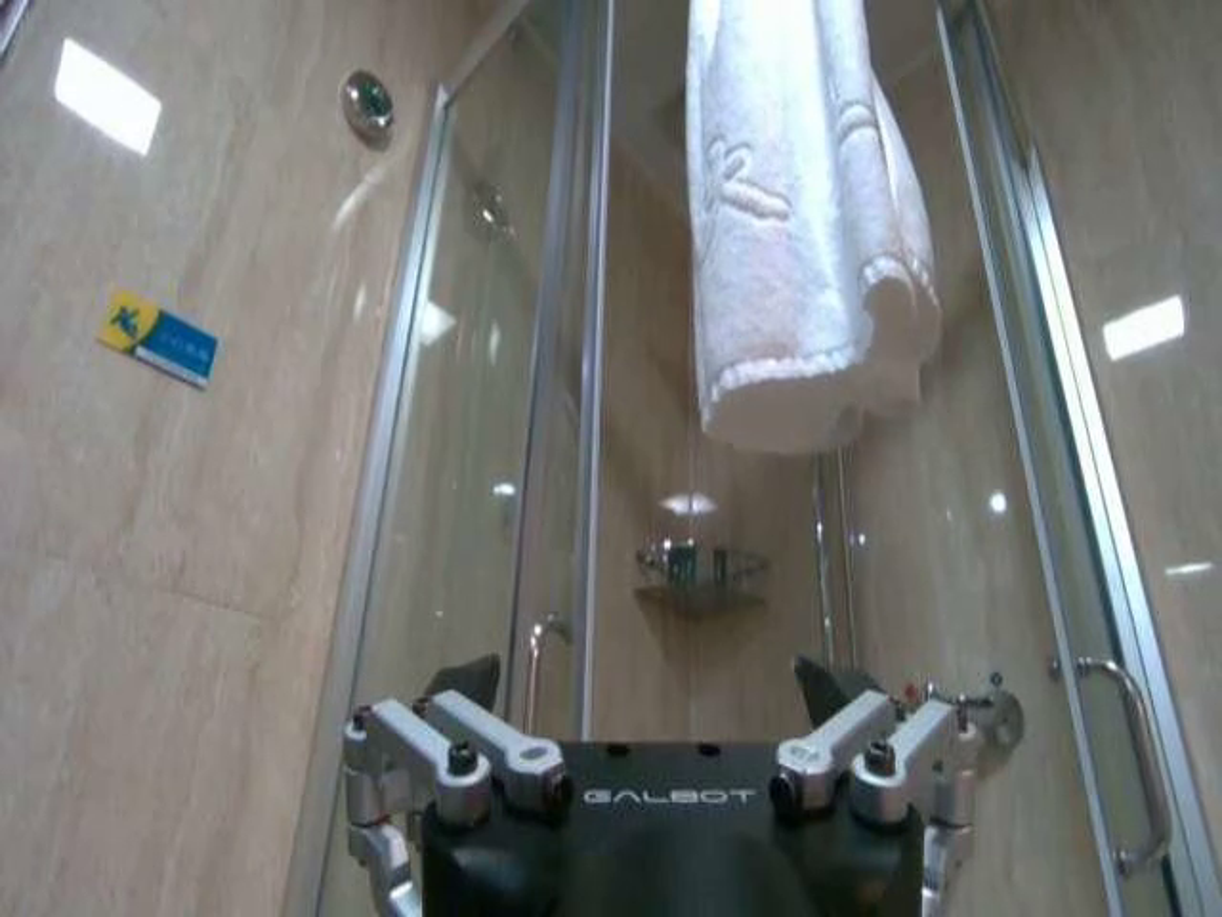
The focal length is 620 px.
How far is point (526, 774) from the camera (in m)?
0.116
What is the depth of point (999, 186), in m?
0.845
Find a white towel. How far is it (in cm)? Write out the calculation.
Location: (816, 300)
Edges: (694, 228), (927, 219)
Size in the image = √((927 − 694)² + (228 − 219)²) = 233 px
Real size ≈ 20.4 cm
Depth = focal length × real size / size in the image = 620 × 20.4 / 233 = 54.3 cm
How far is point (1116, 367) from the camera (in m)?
1.029
